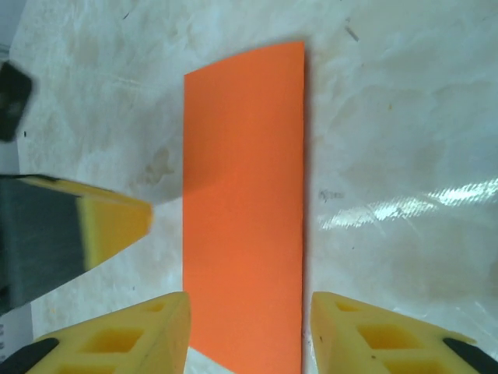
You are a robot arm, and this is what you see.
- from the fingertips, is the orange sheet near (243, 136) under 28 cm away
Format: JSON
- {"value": true}
